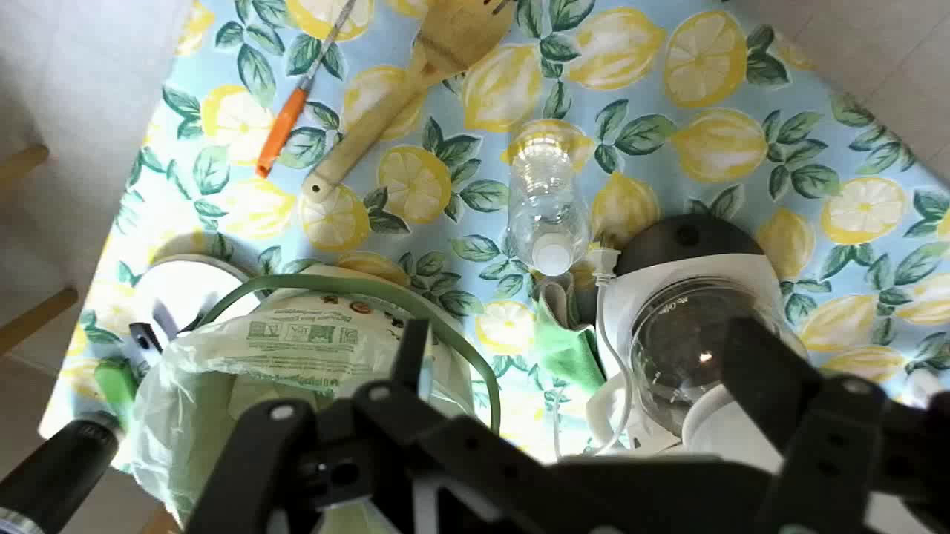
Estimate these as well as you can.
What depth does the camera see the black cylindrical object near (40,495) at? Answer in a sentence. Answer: The black cylindrical object near (40,495) sits about 60.2 cm away.
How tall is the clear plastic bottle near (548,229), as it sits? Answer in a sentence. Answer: It's 18.8 cm tall.
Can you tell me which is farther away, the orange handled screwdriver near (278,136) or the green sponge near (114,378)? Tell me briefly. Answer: Probably the green sponge.
